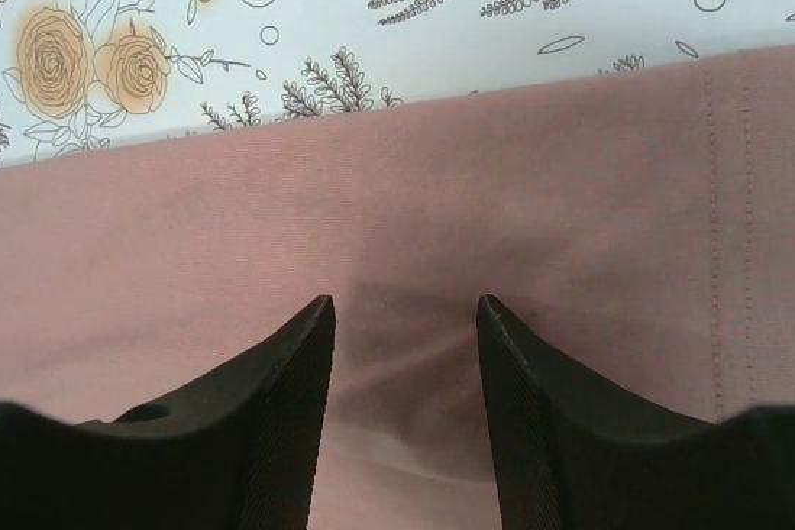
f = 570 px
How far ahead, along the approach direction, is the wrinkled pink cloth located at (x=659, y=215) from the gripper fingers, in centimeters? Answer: Still 0.6 centimeters.
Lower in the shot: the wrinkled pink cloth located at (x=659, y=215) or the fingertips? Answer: In the shot, the fingertips appear lower than the wrinkled pink cloth located at (x=659, y=215).
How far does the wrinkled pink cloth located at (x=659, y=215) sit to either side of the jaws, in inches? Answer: 2.3 inches to the right, more or less.
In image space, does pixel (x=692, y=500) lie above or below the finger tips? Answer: Pixel (x=692, y=500) appears below the finger tips in the frame.
